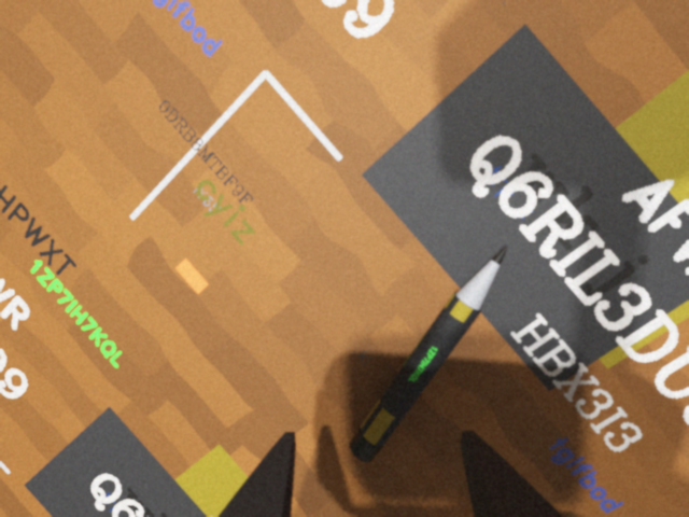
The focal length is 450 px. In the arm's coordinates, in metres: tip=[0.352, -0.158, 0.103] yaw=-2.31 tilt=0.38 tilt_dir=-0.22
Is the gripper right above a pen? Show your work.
Pen: at (423, 363)
Spot straight below the gripper: (390, 378)
Offset right in the image ≈ 0.013 m
Offset up in the image ≈ 0.011 m
Image right, in the arm's axes = (cos(yaw), sin(yaw)) = (cos(-2.31), sin(-2.31)) = (-0.674, -0.739)
Image up, in the arm's axes = (-sin(yaw), cos(yaw)) = (0.739, -0.674)
Move = offset right × image right + offset up × image up = 0.013 × (-0.674, -0.739) + 0.011 × (0.739, -0.674) = (-0.001, -0.017) m
Target = tip + move = (0.352, -0.158) + (-0.001, -0.017) = (0.351, -0.175) m
Length of the move = √((-0.001)² + (-0.017)²) = 0.017 m
Lined up (within 0.02 m)? 0.017 < 0.02, so yes
